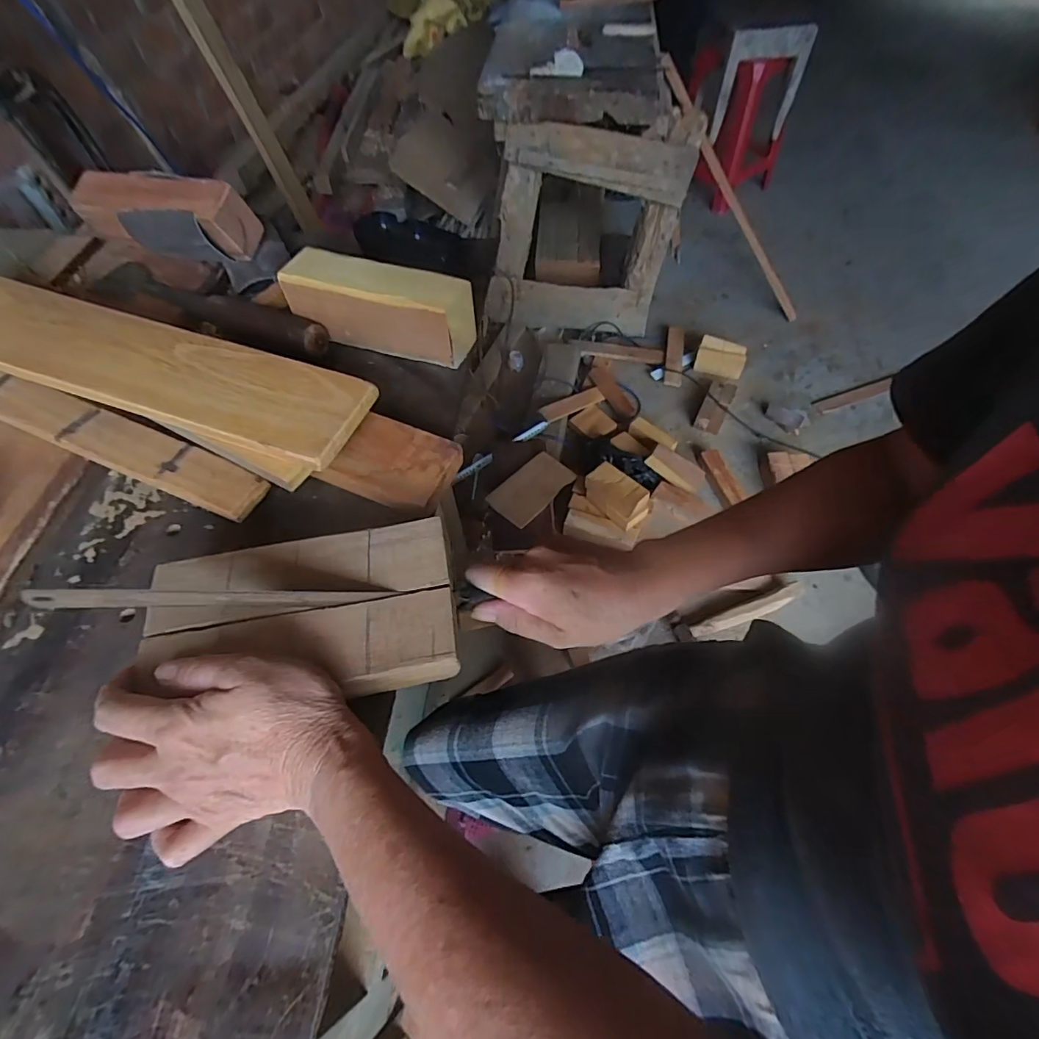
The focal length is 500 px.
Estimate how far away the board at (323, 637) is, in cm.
30.8
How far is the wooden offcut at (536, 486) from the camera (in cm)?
120.2
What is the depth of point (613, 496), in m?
1.119
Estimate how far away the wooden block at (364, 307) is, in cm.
46.1
